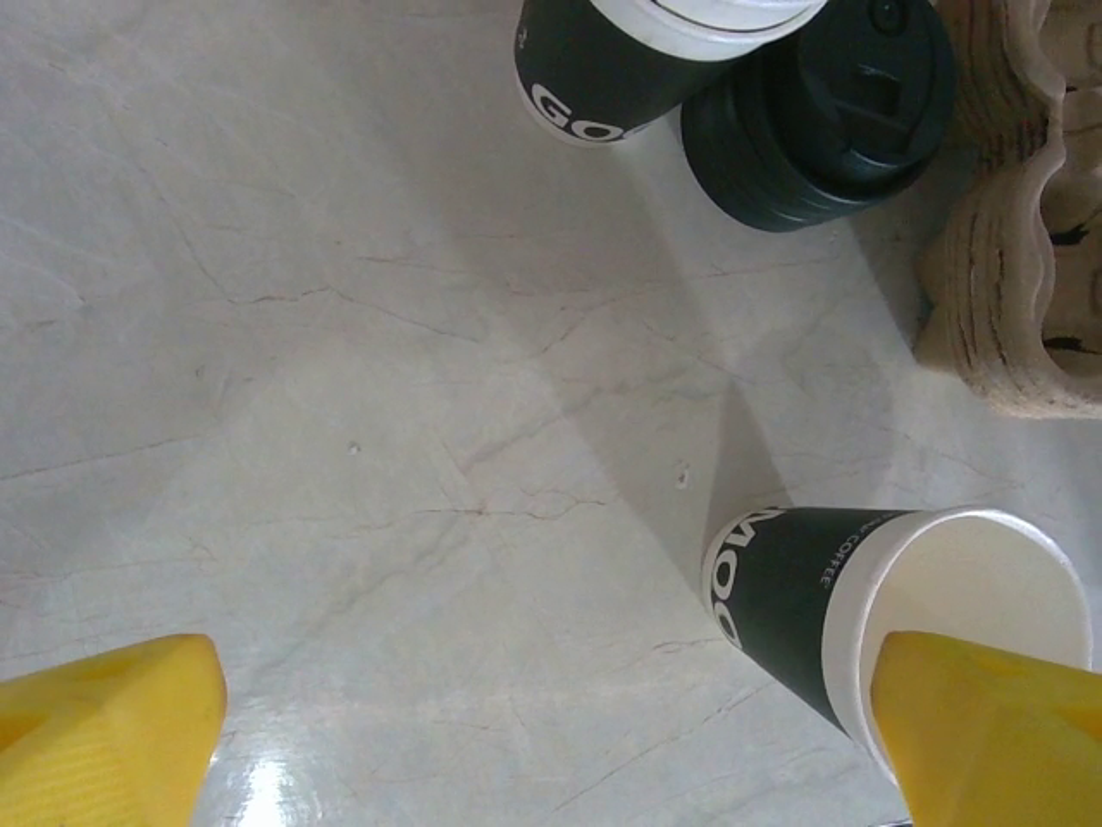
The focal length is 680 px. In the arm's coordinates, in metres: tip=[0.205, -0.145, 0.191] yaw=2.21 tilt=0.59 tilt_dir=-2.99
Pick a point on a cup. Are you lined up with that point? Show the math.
Cup: at (810, 586)
Going straight down, the gripper lands at: (408, 533)
Offset right in the picture ≈ 0.118 m
Offset up in the picture ≈ -0.013 m
Picture right, in the arm's axes = (cos(yaw), sin(yaw)) = (cos(2.21), sin(2.21)) = (-0.597, 0.803)
Picture up, in the arm's axes = (-sin(yaw), cos(yaw)) = (-0.803, -0.597)
Move = offset right * picture right + offset up * picture up = 0.118 * (-0.597, 0.803) + (-0.013) * (-0.803, -0.597) = (-0.060, 0.103) m
New position = tip + move = (0.205, -0.145) + (-0.060, 0.103) = (0.145, -0.042) m
Distance to move = sqrt((-0.060)^2 + 0.103^2) = 0.119 m
Lined up (within 0.02 m)? 0.119 >= 0.02, so no
